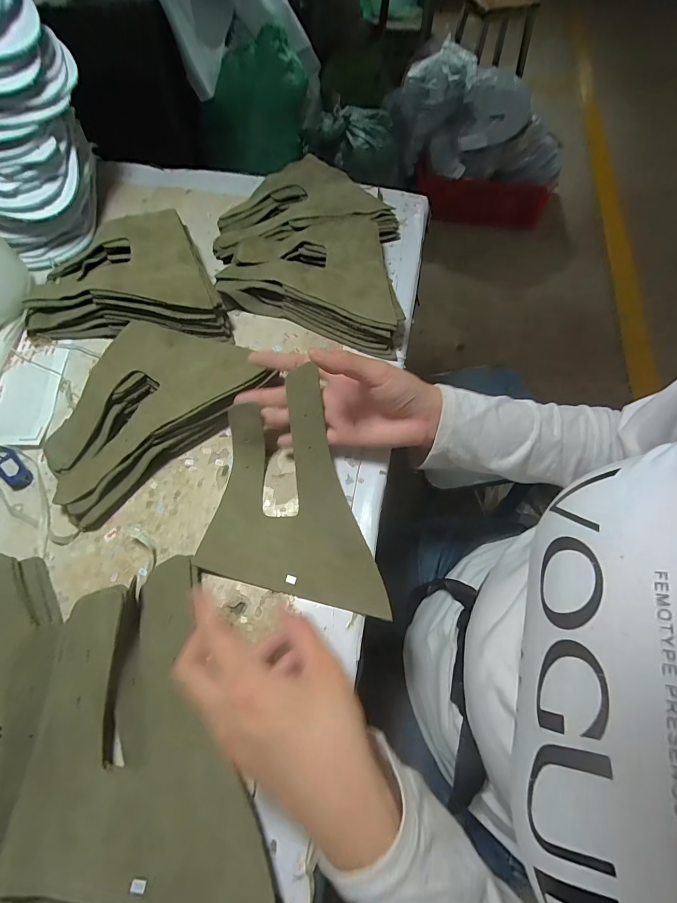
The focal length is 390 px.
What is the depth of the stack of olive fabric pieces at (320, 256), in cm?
45.5
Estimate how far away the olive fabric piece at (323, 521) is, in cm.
31.9
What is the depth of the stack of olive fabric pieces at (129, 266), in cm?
41.9
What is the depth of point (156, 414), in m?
0.34
